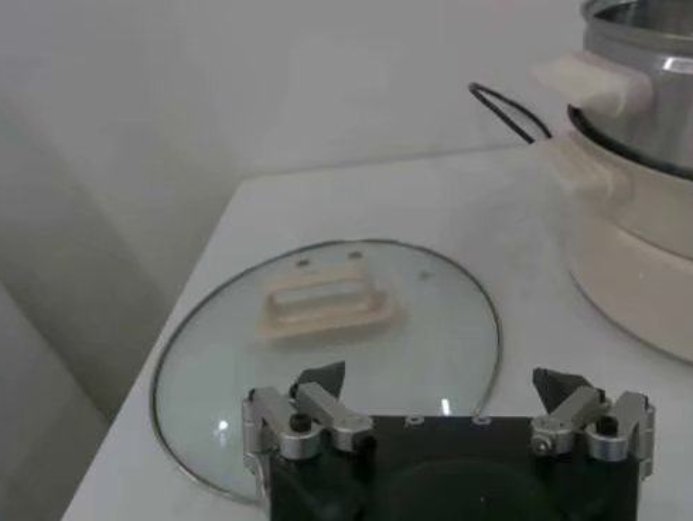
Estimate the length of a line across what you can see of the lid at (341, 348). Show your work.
Physical span ≈ 28.5 cm
Edge pixels: (153, 423), (484, 292)
Apparent span = √((484 − 153)² + (423 − 292)²) = 356 px
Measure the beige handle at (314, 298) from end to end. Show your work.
Physical span ≈ 9.0 cm
Edge pixels: (264, 307), (377, 289)
Apparent span = √((377 − 264)² + (307 − 289)²) = 114 px
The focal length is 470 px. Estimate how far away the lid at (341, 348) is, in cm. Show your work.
Depth = focal length × physical span / apparent span = 470 × 28.5 / 356 = 37.6 cm
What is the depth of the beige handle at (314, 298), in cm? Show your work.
Depth = focal length × physical span / apparent span = 470 × 9.0 / 114 = 37.1 cm
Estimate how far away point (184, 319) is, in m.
0.423
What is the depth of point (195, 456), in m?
0.315
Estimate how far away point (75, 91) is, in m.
0.578
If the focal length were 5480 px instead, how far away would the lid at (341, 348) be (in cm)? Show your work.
Depth = focal length × physical span / apparent span = 5480 × 28.5 / 356 = 438.7 cm
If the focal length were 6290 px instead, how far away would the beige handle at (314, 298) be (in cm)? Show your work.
Depth = focal length × physical span / apparent span = 6290 × 9.0 / 114 = 496.6 cm
